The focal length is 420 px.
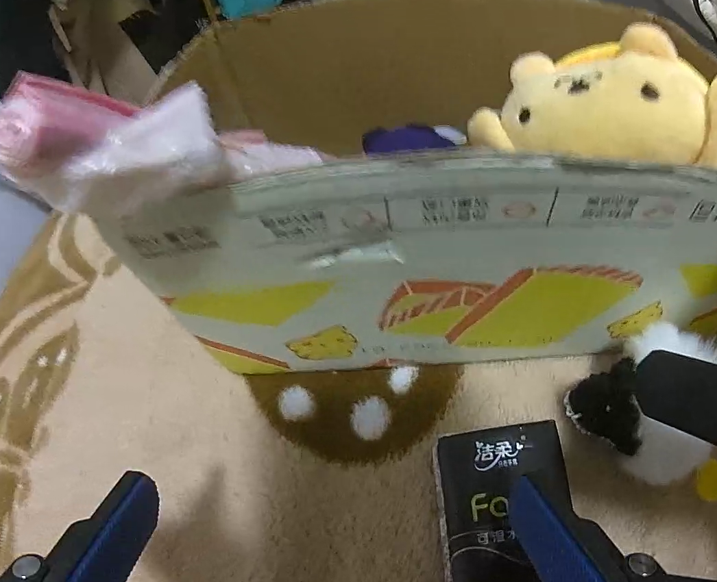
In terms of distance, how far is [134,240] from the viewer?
10.3 centimetres

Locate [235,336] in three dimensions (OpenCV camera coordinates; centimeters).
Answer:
(-4.6, 1.6, 15.3)

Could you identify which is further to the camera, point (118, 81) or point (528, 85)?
point (118, 81)

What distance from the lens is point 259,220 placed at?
100mm

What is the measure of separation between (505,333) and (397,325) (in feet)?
0.14

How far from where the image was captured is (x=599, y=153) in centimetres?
11.4

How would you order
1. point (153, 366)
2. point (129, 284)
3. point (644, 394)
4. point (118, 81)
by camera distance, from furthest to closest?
1. point (118, 81)
2. point (129, 284)
3. point (153, 366)
4. point (644, 394)

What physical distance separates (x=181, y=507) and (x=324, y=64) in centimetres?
22.5

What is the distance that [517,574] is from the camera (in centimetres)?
10.7

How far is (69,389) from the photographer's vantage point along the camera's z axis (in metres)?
0.20

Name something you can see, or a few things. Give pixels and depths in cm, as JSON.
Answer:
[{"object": "black tissue pack", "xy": [490, 510], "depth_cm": 12.1}, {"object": "yellow plush", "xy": [635, 106], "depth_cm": 10.2}, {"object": "pink packet", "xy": [65, 133], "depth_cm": 6.1}]

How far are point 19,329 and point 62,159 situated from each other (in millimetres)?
291

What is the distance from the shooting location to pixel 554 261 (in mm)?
115

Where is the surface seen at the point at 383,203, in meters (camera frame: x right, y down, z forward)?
(0.006, -0.020, 0.097)

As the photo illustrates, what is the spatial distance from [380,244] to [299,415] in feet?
0.31

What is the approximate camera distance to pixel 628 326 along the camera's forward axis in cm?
14.7

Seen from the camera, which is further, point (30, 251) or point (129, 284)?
point (30, 251)

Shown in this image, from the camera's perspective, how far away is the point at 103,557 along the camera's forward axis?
2.48 inches
